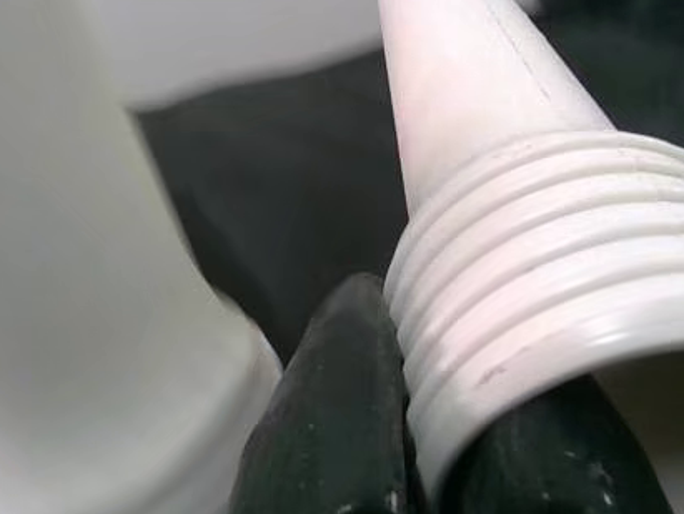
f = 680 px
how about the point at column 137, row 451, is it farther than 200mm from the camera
nope
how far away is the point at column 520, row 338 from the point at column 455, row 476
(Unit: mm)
I'd say 14mm.
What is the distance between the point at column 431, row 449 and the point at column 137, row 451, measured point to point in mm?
36mm or so.
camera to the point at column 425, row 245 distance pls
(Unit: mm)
Depth: 74mm.
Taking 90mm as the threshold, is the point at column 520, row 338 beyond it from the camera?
nope
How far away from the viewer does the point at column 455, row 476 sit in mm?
The camera is 62mm from the point at column 455, row 476.
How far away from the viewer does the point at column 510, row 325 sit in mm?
It's about 62mm away.
